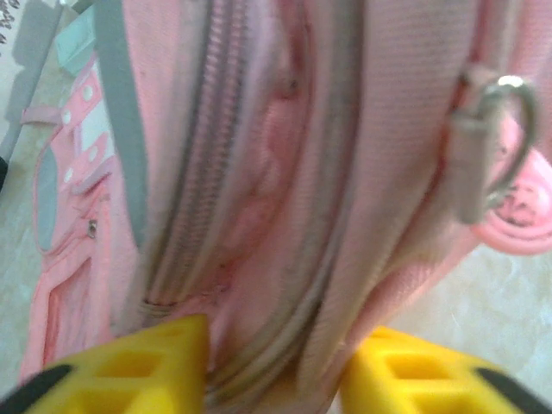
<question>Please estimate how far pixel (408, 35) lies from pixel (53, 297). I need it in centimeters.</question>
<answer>29.7 centimeters</answer>
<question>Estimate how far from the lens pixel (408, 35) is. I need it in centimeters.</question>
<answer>4.9 centimeters</answer>
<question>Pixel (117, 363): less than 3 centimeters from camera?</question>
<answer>No</answer>
